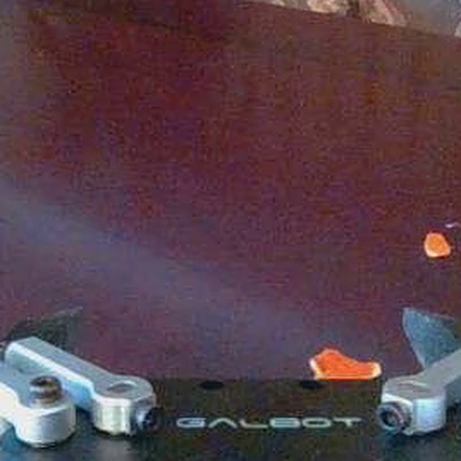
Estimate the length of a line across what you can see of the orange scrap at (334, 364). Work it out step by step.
Actual size ≈ 2.6 cm
Edge pixels: (308, 364), (381, 364)
Apparent size = 381 − 308 = 73 px
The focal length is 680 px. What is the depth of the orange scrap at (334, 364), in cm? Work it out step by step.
Depth = focal length × actual size ÷ apparent size = 680 × 2.6 ÷ 73 = 24.2 cm
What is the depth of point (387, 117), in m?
0.377
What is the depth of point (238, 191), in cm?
33.1
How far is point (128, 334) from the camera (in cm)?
26.1
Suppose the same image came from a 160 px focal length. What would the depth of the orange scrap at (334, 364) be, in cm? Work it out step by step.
Depth = focal length × actual size ÷ apparent size = 160 × 2.6 ÷ 73 = 5.7 cm
